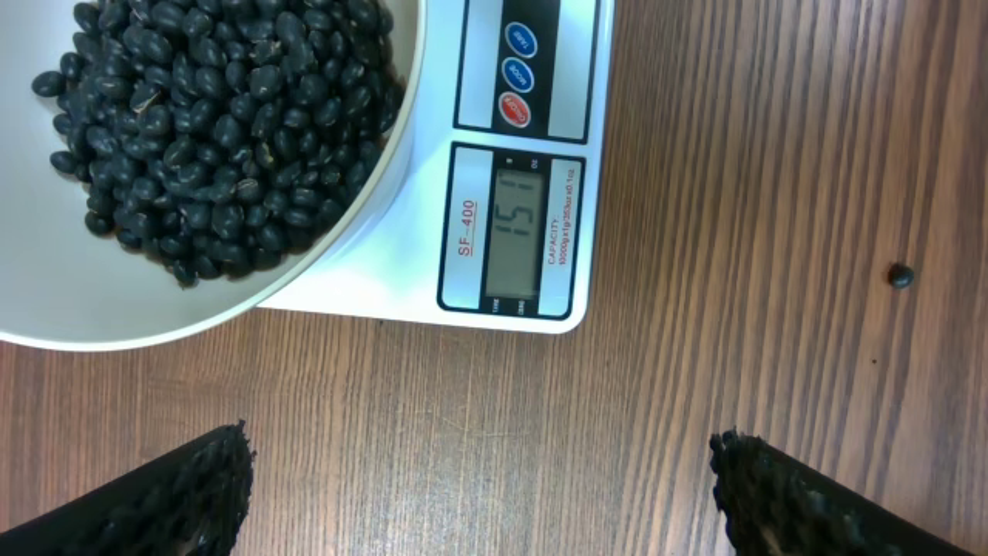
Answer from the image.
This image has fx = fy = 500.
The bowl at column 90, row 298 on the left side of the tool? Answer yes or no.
Yes.

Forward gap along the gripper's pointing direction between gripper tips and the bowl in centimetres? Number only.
6.2

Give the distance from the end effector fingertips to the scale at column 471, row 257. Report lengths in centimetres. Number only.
11.6

